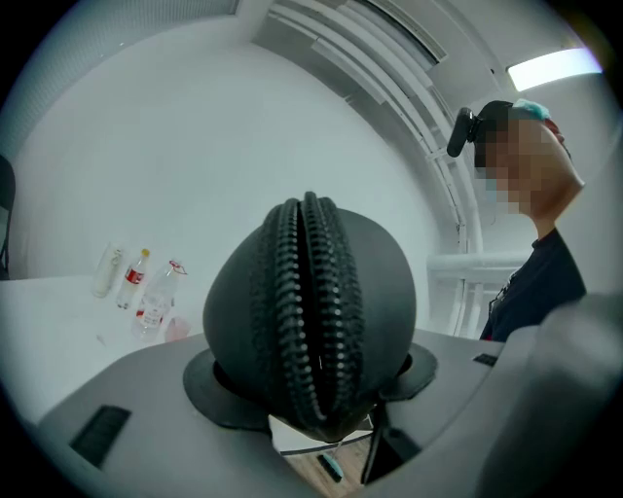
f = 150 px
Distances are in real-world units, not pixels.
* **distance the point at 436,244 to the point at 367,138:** 1.50 meters
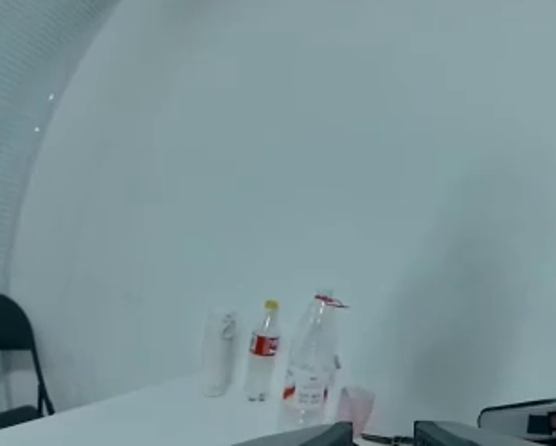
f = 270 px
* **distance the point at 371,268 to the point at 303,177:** 0.29 meters
